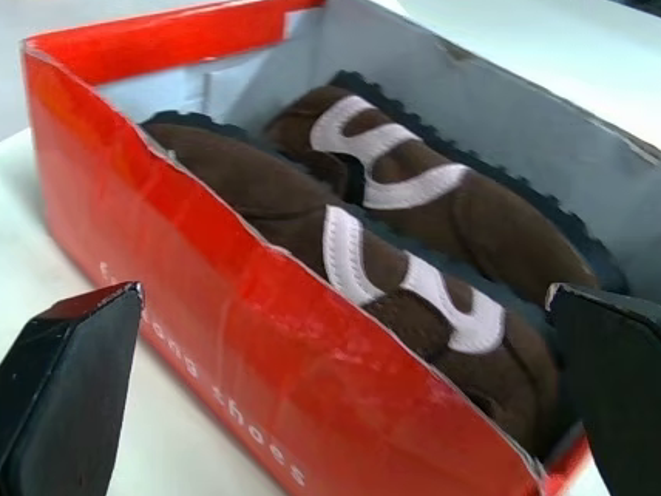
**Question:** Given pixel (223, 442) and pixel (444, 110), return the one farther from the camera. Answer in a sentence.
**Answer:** I think pixel (444, 110).

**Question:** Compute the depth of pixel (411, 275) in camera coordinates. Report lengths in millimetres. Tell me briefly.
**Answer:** Approximately 182 millimeters.

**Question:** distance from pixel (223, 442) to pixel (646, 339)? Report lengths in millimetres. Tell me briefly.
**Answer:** roughly 142 millimeters

